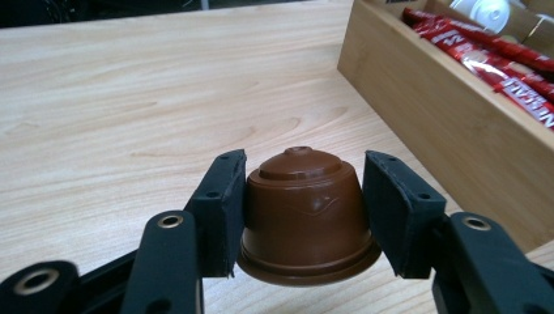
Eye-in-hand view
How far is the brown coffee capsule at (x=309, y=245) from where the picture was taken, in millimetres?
Estimated at 76 millimetres.
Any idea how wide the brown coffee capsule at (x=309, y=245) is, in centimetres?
I'd say 3.6 centimetres.
